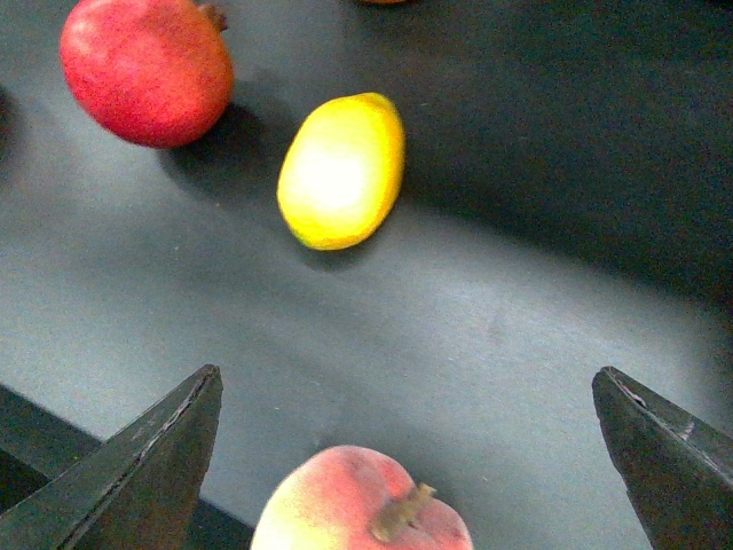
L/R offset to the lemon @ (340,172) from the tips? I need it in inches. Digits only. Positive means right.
-0.8

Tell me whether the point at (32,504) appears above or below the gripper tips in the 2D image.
below

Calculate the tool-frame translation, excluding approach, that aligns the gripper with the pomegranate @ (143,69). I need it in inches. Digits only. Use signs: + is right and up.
(-4.4, 2.0)

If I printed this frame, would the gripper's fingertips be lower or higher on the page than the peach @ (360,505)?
higher

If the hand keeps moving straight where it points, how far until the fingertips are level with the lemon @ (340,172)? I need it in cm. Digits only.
12.3

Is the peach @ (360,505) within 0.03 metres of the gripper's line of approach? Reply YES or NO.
NO

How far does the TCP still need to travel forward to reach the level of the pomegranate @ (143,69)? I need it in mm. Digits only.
155

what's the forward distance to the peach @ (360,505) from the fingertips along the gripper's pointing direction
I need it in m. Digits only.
0.019

